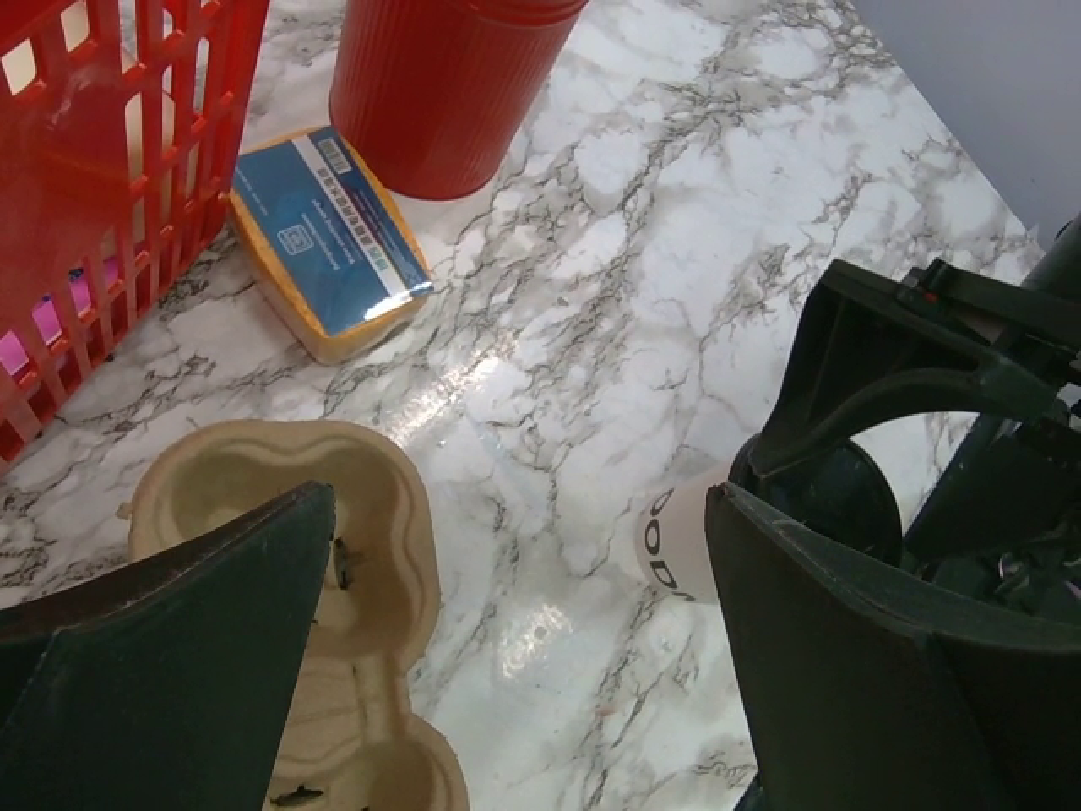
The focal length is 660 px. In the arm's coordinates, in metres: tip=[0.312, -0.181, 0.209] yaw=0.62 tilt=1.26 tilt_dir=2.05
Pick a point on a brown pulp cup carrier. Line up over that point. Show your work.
Brown pulp cup carrier: pixel (358, 752)
Spot straight below the gripper: (404, 566)
Error right in the image ~ -0.011 m
Error up in the image ~ -0.066 m
Image right, in the arm's axes = (cos(yaw), sin(yaw)) = (cos(0.62), sin(0.62)) = (0.814, 0.581)
Image up, in the arm's axes = (-sin(yaw), cos(yaw)) = (-0.581, 0.814)
Move = error right * image right + error up * image up = -0.011 * (0.814, 0.581) + (-0.066) * (-0.581, 0.814) = (0.029, -0.060) m
Target = tip + move = (0.312, -0.181) + (0.029, -0.060) = (0.341, -0.241) m
Length of the move = sqrt(0.029**2 + (-0.060)**2) = 0.067 m
Lined up before the move (within 0.02 m)? 0.067 >= 0.02, so no
